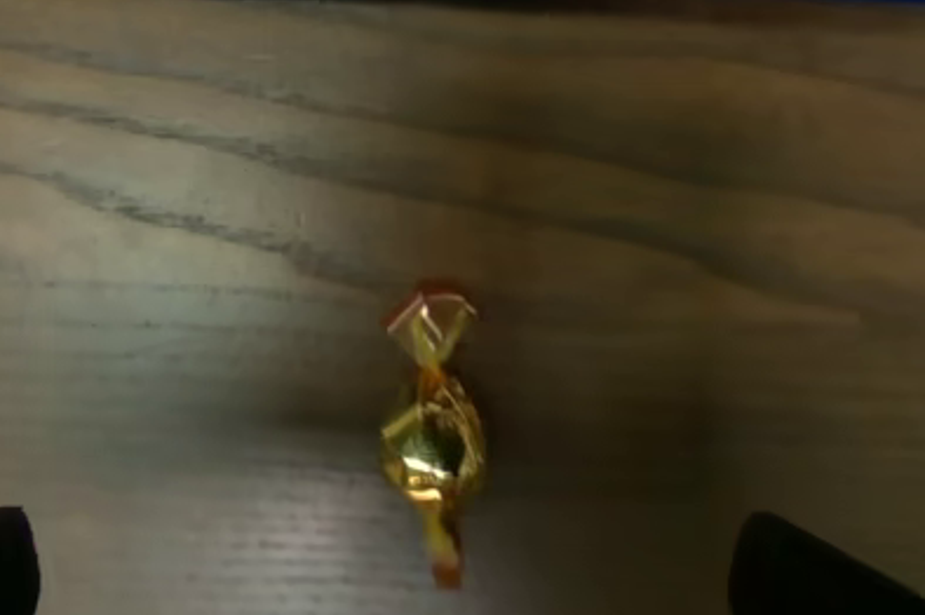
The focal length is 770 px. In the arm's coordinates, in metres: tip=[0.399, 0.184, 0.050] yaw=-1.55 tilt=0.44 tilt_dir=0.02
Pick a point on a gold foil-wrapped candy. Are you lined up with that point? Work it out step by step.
Gold foil-wrapped candy: pixel (433, 433)
Spot straight below the gripper: (393, 414)
Error right in the image ≈ 0.008 m
Error up in the image ≈ -0.003 m
Image right, in the arm's axes = (cos(yaw), sin(yaw)) = (cos(-1.55), sin(-1.55)) = (0.021, -1.000)
Image up, in the arm's axes = (-sin(yaw), cos(yaw)) = (1.000, 0.021)
Move = error right × image right + error up × image up = 0.008 × (0.021, -1.000) + (-0.003) × (1.000, 0.021) = (-0.003, -0.008) m
Goal = tip + move = (0.399, 0.184) + (-0.003, -0.008) = (0.396, 0.176) m
Length of the move = √((-0.003)² + (-0.008)²) = 0.009 m
Lined up (within 0.02 m)? 0.009 < 0.02, so yes
